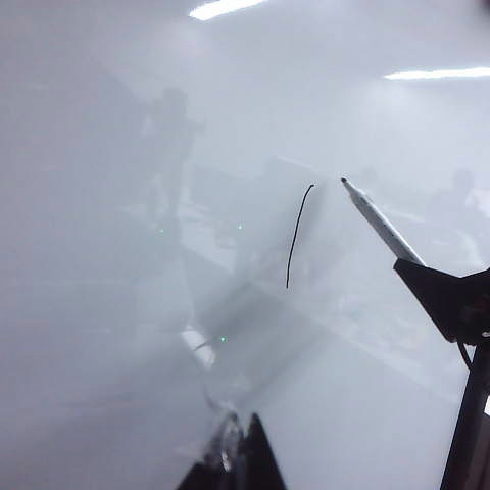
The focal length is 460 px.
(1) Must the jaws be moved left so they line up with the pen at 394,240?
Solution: no
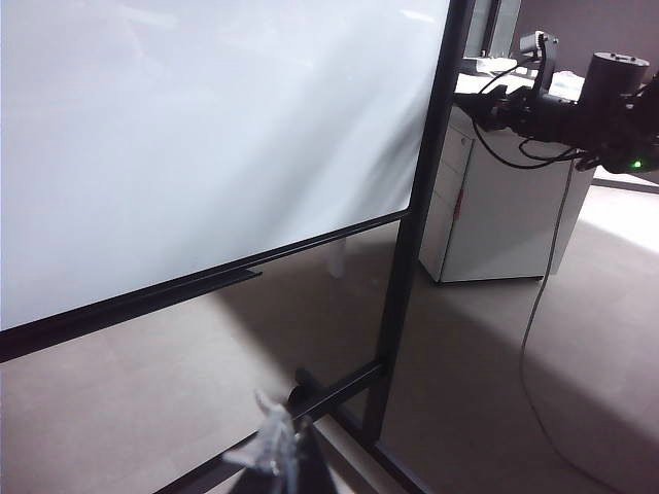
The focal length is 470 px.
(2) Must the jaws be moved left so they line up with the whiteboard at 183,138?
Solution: yes
